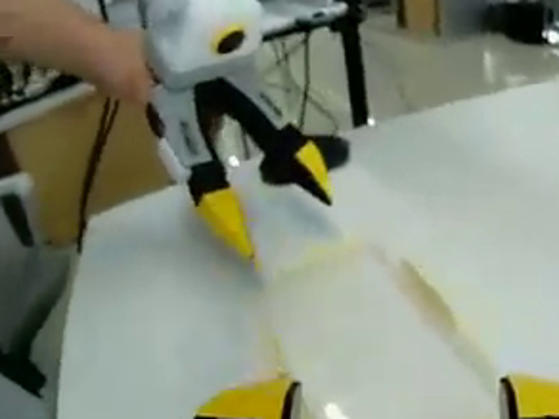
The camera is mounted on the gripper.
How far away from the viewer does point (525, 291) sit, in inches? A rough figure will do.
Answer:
9 inches
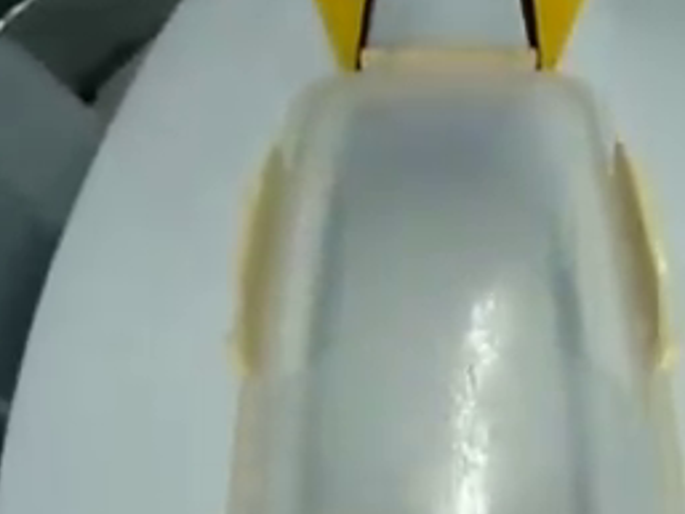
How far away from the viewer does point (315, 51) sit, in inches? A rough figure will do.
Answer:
14 inches
